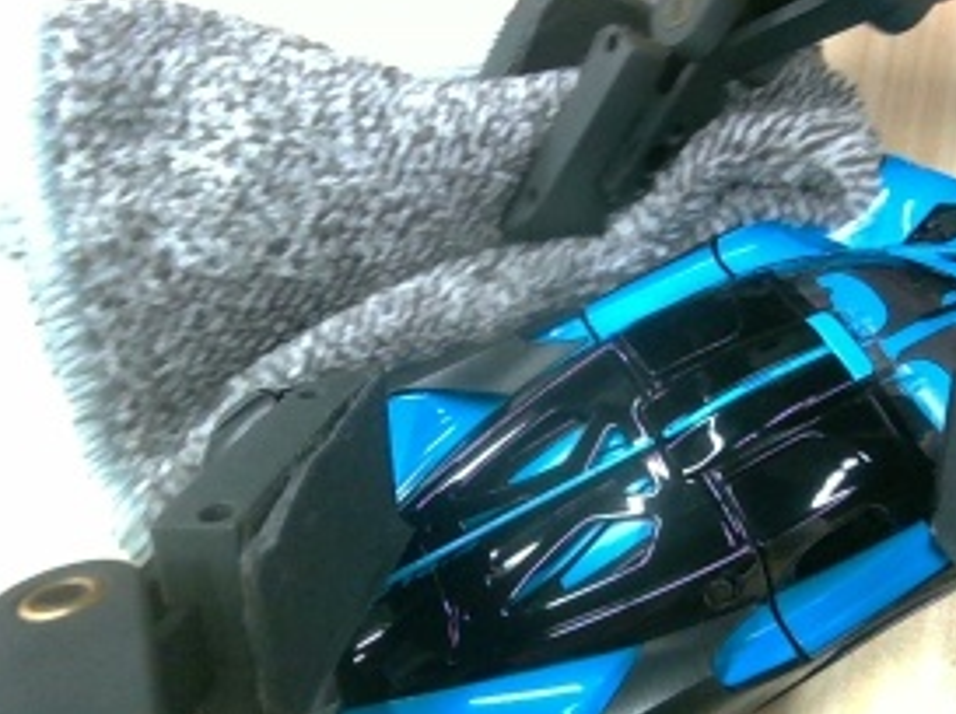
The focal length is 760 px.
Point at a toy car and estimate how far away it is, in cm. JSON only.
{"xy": [660, 460], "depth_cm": 9.0}
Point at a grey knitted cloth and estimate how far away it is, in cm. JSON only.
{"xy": [264, 246], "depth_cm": 11.2}
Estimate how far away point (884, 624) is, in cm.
9.2
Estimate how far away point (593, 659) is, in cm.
8.3
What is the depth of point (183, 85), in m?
0.112
